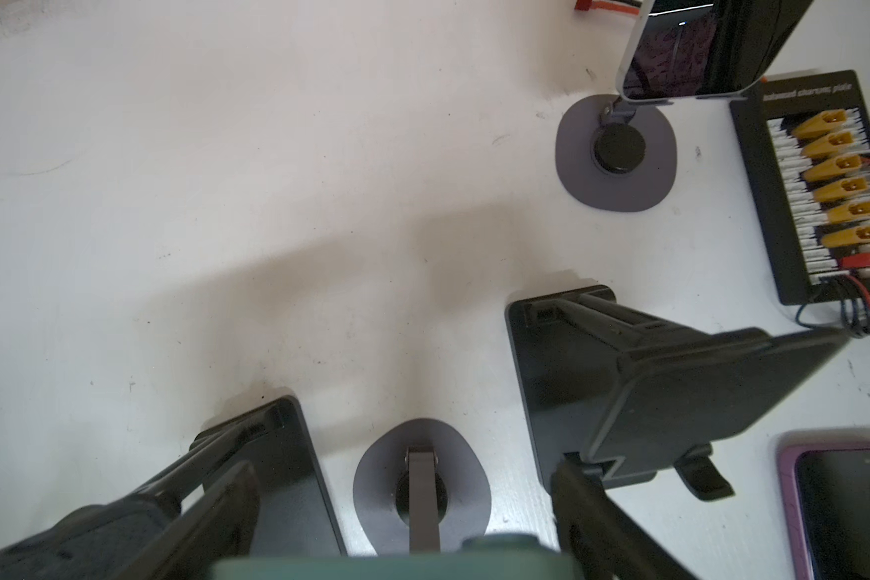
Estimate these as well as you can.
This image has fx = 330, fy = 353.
Q: In a right-to-left scan of the image, is the black stand at <636, 388> met before or after the midpoint?
A: Before.
Q: If I flick the phone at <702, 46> sideways toward whichever left-or-right border of the image is farthest, does it go right or left?
A: Left.
